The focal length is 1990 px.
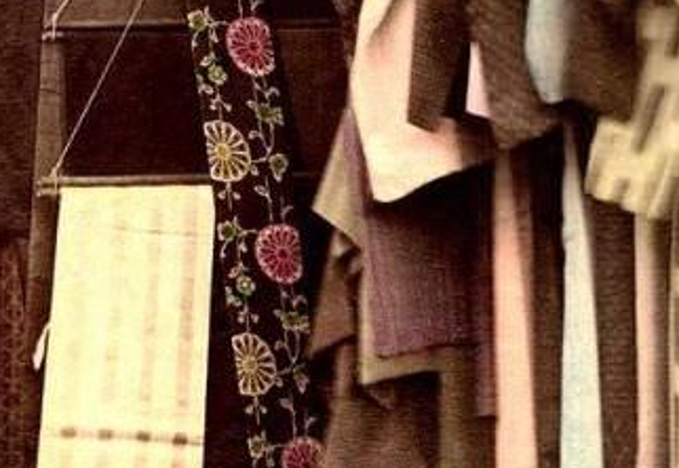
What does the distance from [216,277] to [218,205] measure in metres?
0.16

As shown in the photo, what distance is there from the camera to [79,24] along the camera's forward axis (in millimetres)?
4260

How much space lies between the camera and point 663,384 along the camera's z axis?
3883 millimetres

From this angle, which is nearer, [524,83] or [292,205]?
[524,83]

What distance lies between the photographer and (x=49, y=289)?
4189 millimetres

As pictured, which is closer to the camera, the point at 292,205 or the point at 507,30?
the point at 507,30

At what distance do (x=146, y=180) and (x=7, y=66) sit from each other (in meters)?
0.39

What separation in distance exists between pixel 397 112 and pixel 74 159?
763mm

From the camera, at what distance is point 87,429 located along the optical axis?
402cm

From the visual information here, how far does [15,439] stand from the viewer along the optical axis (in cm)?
471

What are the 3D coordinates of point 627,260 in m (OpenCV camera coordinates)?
(0.56, 0.05, 3.93)

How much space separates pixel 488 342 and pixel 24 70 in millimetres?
1152

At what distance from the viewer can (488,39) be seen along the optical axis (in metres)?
3.76

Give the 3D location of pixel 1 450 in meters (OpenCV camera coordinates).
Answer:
(-0.81, 0.52, 4.71)

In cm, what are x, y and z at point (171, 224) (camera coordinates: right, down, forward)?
(-35, -2, 411)

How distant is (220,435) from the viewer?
4459 mm

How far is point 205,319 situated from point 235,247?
33 centimetres

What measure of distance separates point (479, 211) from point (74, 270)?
83 cm

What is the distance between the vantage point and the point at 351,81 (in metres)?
3.97

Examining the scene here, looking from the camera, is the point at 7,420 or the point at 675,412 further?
the point at 7,420

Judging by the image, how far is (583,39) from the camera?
3691 mm
